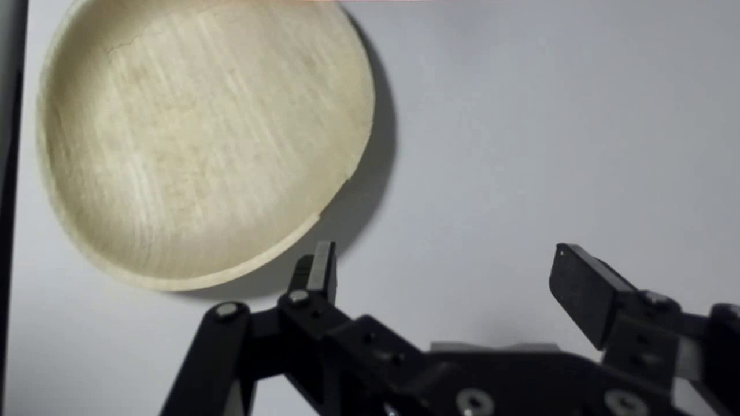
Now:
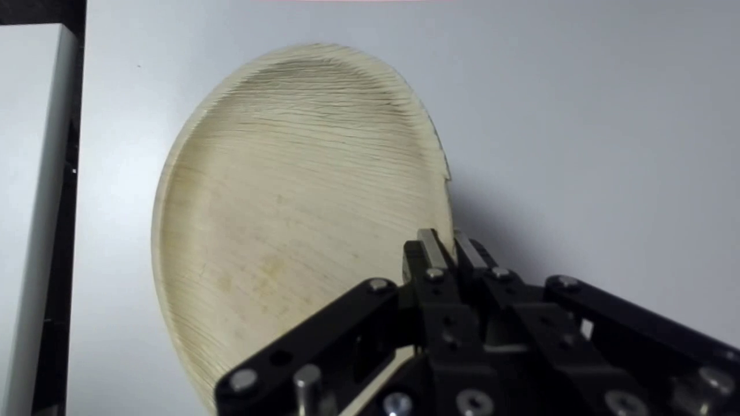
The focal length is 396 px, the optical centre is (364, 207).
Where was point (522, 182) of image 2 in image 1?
[511, 148]
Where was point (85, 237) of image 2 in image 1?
[26, 198]
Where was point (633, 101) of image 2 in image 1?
[681, 38]
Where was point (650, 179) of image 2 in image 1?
[691, 146]
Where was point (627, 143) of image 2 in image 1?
[664, 96]
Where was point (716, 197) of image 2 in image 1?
out of view
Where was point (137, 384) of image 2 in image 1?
[68, 354]
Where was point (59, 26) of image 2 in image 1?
out of view
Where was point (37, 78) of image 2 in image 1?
out of view
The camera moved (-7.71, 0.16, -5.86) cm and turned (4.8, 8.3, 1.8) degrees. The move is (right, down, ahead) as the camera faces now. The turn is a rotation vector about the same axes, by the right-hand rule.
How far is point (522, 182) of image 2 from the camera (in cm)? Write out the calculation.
Same point in image 1: (511, 148)
Lens distortion: small
Corrected for the turn = (511, 148) rotated by (-4.8, -8.3, -1.8) degrees = (446, 180)
Disparity in x = 446 - 522 = -76 px
Pixels from centre = 446 - 364 = 82 px
Depth = (focal length × move right - pixels from centre × move ahead) / disparity = (396 × (-7.71) - 82 × (-5.86)) / (-76) = (-3053.16 - (-480.52)) / (-76) = -2572.64 / (-76) = 33.9 cm
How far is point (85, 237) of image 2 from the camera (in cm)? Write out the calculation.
Same point in image 1: (26, 198)
Lens distortion: small
Corrected for the turn = (26, 198) rotated by (-4.8, -8.3, -1.8) degrees = (-89, 246)
Disparity in x = -89 - 85 = -174 px
Pixels from centre = -89 - 364 = -453 px
Depth = (focal length × move right - pixels from centre × move ahead) / disparity = (396 × (-7.71) - (-453) × (-5.86)) / (-174) = (-3053.16 - 2654.58) / (-174) = -5707.74 / (-174) = 32.8 cm
